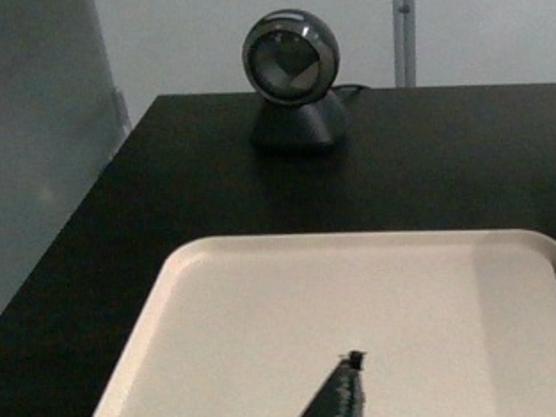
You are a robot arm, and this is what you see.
Depth to the spot at (205, 197), please. I need it in m. About 0.662m
Ranking the spot at (528, 158) and the spot at (57, 318) by distance from the camera, which comes out farther? The spot at (528, 158)
Along the optical axis, what's the offset from the spot at (153, 378) to the spot at (468, 165) (m)? About 0.184m
the spot at (164, 135) or the spot at (503, 236) nearer to camera The spot at (503, 236)
How far is the spot at (153, 378) to the spot at (57, 318) (m)? About 0.109m
What's the 3D distance the spot at (205, 197) to the spot at (503, 236) (m)? About 0.271m
How far would I have to move to get from the spot at (164, 135) to the spot at (528, 158) in a straight line (m)? About 0.374m
